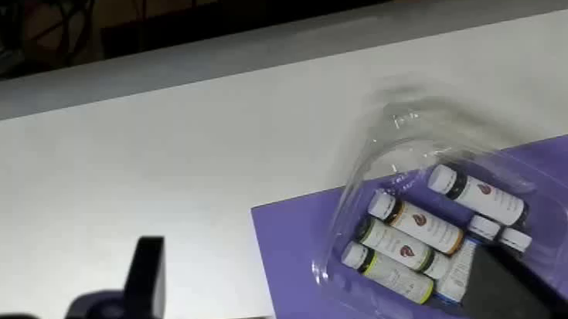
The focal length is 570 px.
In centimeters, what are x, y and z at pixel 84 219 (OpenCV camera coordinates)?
(-17.9, 5.4, 49.0)

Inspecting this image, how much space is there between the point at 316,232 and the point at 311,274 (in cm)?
3.9

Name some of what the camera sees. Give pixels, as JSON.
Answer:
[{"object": "clear plastic container", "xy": [372, 163]}]

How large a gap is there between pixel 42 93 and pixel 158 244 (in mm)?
388

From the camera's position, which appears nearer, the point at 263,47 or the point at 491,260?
the point at 491,260

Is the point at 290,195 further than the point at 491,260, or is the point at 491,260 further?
the point at 290,195

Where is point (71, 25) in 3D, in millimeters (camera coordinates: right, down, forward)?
(-495, -312, 1294)

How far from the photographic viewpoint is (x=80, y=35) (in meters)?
1.295

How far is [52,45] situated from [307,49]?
98.8cm

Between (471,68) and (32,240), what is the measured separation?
16.14 inches

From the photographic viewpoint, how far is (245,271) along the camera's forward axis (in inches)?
19.72

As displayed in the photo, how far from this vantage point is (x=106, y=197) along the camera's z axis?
19.28 inches

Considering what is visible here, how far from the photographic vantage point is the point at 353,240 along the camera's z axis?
1.615 ft

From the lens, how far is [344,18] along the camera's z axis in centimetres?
49.6

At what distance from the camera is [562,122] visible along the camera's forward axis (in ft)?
1.668

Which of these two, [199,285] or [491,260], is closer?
[491,260]

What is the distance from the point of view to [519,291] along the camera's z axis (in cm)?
14.0

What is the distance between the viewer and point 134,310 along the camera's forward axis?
0.112 m
